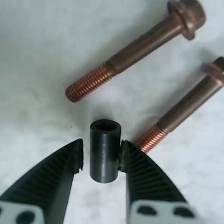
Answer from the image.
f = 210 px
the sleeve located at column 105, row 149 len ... 4cm
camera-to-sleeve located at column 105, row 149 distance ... 12cm
